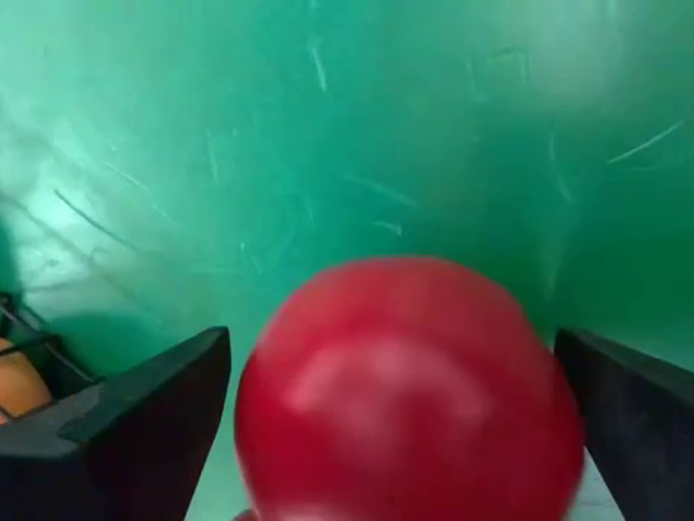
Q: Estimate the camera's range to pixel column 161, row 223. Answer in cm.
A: around 14.6 centimetres
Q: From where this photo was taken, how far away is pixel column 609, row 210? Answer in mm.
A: around 105 millimetres
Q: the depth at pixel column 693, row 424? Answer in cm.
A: around 6.7 centimetres
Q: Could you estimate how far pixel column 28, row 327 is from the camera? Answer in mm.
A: around 177 millimetres
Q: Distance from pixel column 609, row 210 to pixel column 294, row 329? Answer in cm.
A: around 7.5 centimetres
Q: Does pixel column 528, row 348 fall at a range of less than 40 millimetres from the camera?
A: no
